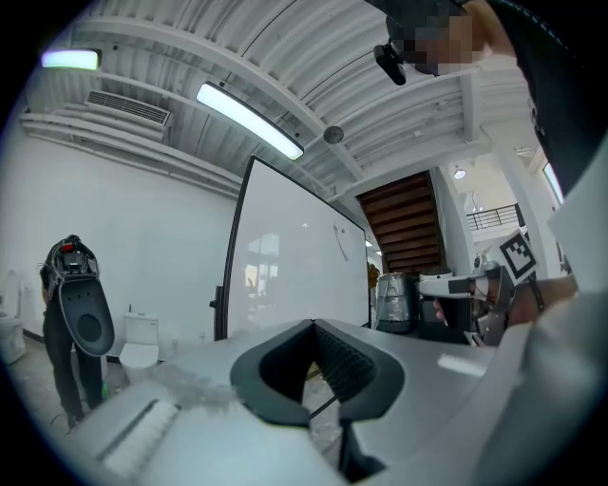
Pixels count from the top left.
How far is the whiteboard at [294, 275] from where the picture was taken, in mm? That's 653 mm.
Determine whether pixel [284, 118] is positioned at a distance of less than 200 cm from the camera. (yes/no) Yes.
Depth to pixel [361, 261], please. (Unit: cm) The depth is 120.3 cm.
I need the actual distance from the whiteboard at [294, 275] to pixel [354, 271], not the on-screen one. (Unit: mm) Estimated: 609 mm.
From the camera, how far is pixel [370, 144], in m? Estimated at 1.519 m.
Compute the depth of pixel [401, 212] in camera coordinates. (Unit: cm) 219.6 cm or so.
